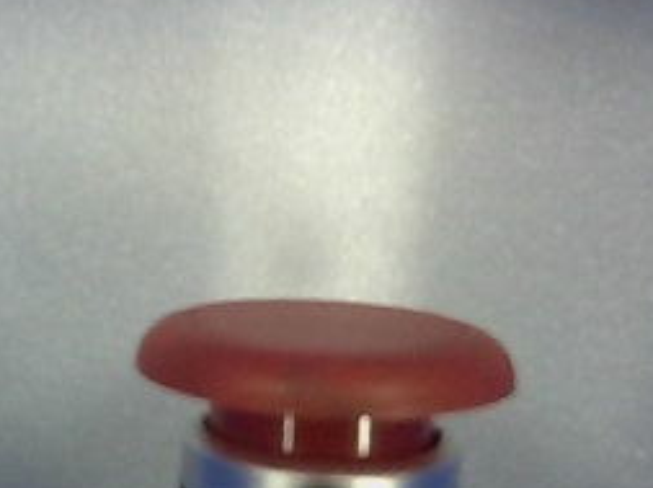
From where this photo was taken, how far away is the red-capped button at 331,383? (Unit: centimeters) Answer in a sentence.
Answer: The camera is separated from the red-capped button at 331,383 by 12.2 cm.
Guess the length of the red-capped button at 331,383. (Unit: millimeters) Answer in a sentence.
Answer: In real life, the red-capped button at 331,383 is about 40 mm long.
